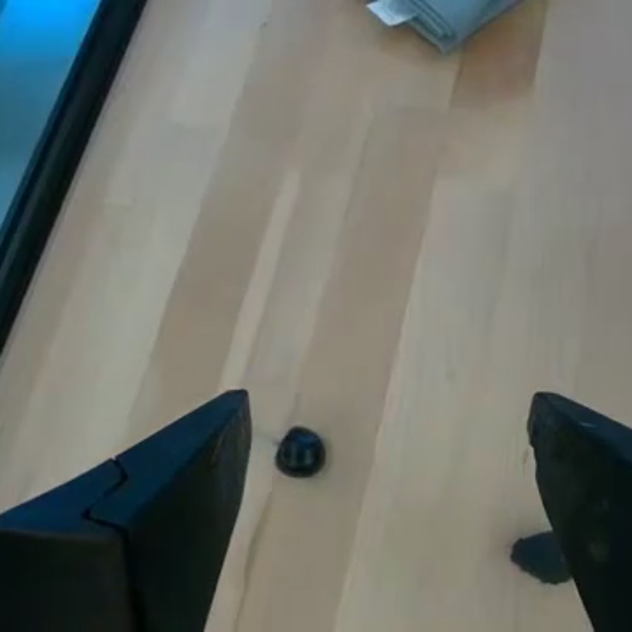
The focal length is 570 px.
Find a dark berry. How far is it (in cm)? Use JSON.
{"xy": [297, 455], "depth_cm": 28.8}
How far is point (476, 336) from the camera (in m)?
0.309
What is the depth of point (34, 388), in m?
0.340
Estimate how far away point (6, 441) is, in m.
0.332
